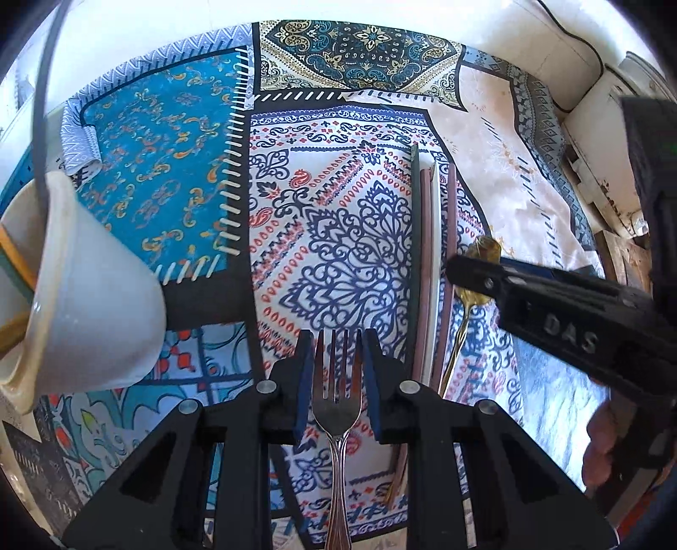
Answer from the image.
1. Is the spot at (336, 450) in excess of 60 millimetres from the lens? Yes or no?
yes
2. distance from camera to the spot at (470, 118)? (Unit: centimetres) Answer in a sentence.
The spot at (470, 118) lies at roughly 24 centimetres from the camera.
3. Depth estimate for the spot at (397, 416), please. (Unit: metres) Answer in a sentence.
The depth of the spot at (397, 416) is 0.07 metres.
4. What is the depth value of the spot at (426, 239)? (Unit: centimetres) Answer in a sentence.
From the lens, the spot at (426, 239) is about 16 centimetres away.
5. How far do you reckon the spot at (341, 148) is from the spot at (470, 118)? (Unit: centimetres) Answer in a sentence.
The distance from the spot at (341, 148) to the spot at (470, 118) is 18 centimetres.
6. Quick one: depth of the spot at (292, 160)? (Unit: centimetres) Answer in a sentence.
Measured from the camera, the spot at (292, 160) is 17 centimetres away.
